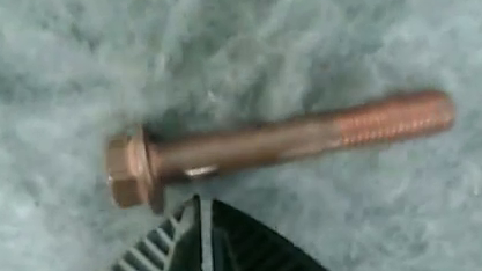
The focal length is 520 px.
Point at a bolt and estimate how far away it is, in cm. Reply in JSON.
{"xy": [274, 143], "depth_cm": 11.4}
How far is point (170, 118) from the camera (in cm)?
11.5
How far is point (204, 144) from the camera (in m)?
0.114
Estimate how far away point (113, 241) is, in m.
0.124
